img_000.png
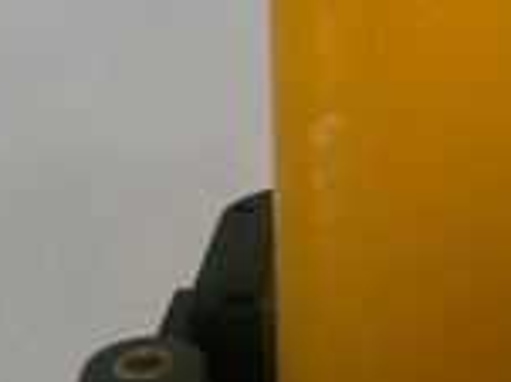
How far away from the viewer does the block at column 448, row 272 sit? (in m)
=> 0.07
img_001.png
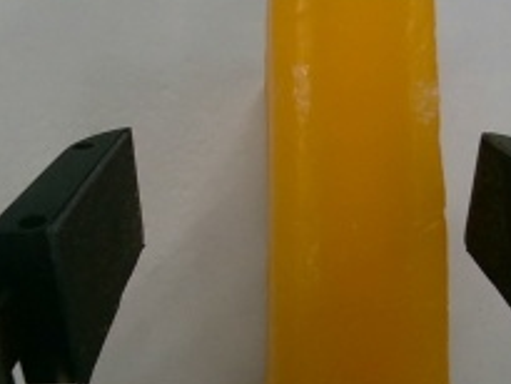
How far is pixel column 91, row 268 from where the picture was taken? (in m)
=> 0.08
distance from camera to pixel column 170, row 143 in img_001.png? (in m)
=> 0.16
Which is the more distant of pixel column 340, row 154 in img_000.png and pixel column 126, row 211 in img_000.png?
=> pixel column 126, row 211 in img_000.png
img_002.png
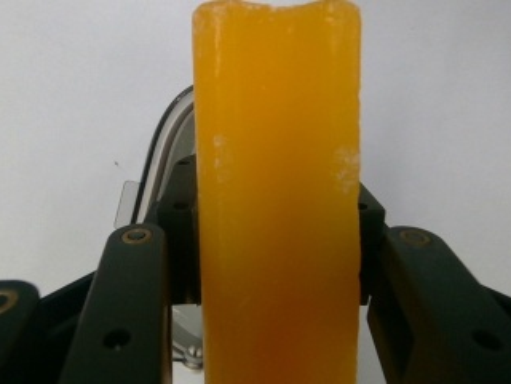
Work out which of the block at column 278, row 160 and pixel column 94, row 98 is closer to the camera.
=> block at column 278, row 160
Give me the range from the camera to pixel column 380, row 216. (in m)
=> 0.08
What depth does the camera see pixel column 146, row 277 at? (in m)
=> 0.06
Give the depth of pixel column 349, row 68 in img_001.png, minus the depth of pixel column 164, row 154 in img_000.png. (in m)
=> -0.09
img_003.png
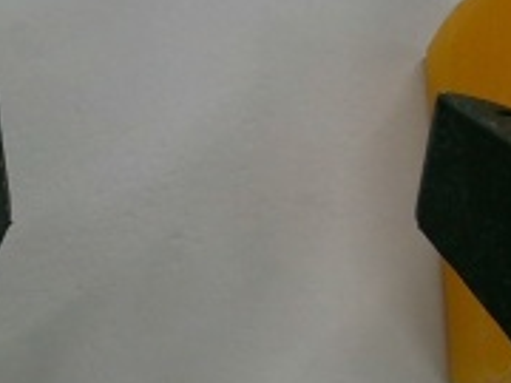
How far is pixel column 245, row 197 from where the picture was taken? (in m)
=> 0.17
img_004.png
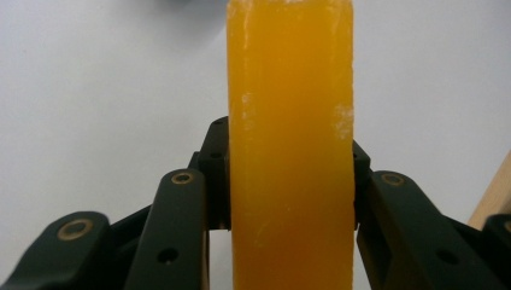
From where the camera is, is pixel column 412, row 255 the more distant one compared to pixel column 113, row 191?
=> no
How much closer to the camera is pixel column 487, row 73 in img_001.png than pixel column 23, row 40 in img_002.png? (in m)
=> 0.04
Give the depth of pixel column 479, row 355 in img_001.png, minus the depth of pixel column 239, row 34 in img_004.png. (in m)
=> 0.08
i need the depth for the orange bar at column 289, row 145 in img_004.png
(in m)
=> 0.07
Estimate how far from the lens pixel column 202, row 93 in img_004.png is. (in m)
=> 0.20
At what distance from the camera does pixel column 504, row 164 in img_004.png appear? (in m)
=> 0.21
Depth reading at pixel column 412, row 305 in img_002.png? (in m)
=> 0.06
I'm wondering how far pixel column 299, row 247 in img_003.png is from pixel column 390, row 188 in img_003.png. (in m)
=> 0.03
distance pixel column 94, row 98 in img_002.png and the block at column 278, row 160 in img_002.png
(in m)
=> 0.17
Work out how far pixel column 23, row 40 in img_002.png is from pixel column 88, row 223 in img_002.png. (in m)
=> 0.12
